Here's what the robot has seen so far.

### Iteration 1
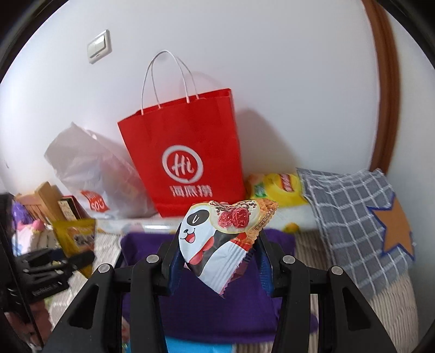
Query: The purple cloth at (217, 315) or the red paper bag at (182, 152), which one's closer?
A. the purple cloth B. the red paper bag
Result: A
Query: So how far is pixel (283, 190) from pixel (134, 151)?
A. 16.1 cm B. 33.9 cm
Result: B

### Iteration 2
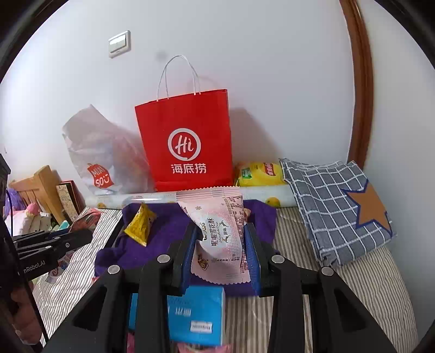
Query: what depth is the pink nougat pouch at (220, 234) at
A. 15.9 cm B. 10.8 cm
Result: B

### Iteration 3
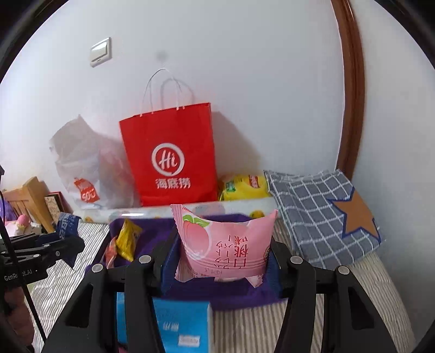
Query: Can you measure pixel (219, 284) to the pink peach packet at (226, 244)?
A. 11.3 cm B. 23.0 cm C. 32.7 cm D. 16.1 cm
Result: B
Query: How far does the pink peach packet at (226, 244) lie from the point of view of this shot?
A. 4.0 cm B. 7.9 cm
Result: B

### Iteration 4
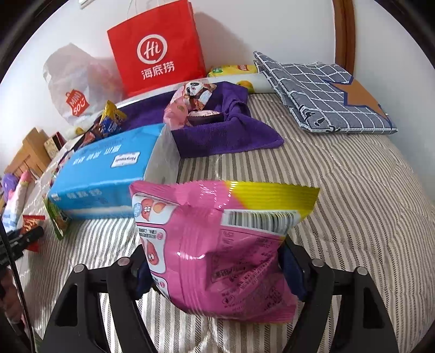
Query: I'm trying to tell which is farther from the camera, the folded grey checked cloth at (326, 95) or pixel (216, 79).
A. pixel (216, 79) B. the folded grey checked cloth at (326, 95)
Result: A

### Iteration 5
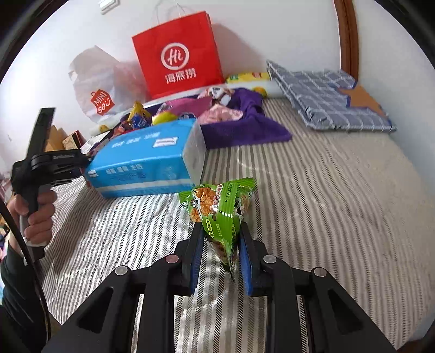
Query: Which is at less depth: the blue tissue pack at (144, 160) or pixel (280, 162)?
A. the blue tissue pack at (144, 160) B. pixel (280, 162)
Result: A
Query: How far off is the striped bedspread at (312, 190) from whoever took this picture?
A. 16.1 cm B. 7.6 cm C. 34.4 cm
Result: A
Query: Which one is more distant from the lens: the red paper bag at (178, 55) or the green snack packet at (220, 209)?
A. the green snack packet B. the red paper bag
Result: B
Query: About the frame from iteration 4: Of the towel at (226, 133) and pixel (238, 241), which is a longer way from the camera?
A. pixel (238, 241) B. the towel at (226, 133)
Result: B
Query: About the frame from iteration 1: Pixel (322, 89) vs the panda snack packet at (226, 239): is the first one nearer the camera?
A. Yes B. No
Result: B
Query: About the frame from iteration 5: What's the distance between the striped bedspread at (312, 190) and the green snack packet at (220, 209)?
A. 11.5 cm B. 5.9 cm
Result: A
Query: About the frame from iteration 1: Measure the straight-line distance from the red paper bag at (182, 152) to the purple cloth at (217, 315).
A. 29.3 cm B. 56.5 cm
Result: A
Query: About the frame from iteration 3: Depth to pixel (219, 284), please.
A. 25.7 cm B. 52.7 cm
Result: A
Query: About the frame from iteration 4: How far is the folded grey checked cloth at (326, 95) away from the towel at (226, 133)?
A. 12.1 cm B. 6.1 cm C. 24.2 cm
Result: C
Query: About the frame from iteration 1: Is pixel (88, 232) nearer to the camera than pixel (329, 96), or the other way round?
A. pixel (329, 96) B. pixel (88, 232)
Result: B
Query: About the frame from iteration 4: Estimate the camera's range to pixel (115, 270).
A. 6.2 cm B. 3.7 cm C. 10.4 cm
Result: A
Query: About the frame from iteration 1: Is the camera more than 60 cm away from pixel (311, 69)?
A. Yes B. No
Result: B
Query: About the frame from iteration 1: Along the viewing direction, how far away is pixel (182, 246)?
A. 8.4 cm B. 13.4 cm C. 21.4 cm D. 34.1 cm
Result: A
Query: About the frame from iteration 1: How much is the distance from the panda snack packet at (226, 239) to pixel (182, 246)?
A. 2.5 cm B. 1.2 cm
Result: A
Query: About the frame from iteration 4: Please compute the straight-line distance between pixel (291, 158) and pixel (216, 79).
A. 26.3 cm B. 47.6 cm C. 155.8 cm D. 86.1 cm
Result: A
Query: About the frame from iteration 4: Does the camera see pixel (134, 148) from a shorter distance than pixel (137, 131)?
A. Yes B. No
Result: A
